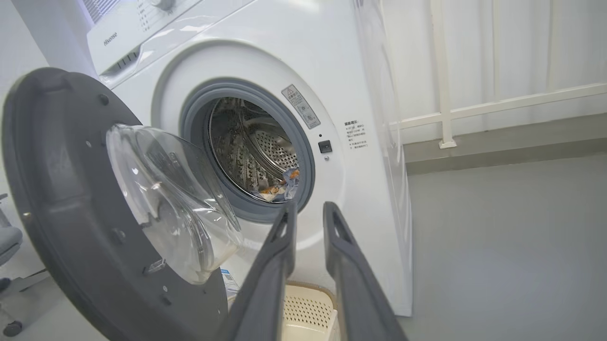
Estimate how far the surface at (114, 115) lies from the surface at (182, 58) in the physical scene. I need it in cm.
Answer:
19.2 centimeters.
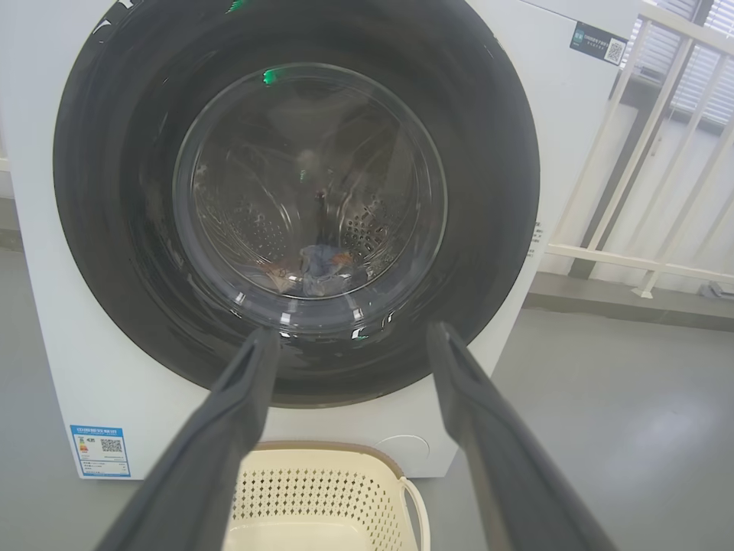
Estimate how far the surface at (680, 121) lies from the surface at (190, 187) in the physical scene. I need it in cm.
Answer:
146.5 centimeters.
